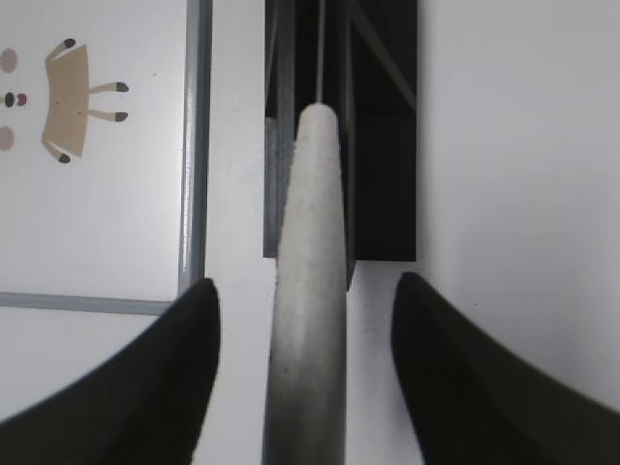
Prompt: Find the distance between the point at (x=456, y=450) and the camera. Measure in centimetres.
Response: 7.9 cm.

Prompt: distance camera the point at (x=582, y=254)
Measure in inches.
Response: 9.1 in.

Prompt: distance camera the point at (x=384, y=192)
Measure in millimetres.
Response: 237 mm.

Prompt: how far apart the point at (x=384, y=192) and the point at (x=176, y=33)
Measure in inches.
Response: 5.3 in.

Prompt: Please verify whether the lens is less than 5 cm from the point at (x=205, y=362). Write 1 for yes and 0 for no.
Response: 0

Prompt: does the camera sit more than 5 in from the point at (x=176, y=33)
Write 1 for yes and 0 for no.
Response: 1

